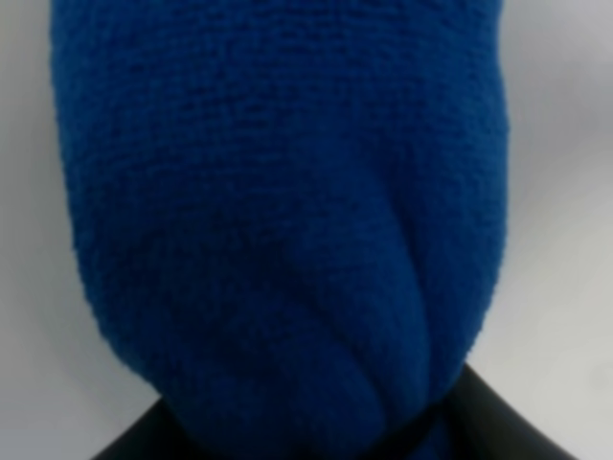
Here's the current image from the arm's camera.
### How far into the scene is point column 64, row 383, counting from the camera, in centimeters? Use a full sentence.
Seen from the camera, point column 64, row 383 lies at a depth of 15.8 cm.

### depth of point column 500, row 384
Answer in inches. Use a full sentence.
Point column 500, row 384 sits 6.4 in from the camera.

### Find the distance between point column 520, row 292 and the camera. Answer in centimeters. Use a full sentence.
The range from the camera to point column 520, row 292 is 15.9 cm.

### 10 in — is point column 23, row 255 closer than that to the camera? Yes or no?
yes

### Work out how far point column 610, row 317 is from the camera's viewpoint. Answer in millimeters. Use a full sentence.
Point column 610, row 317 is at a depth of 161 mm.

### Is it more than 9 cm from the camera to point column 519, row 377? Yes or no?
yes

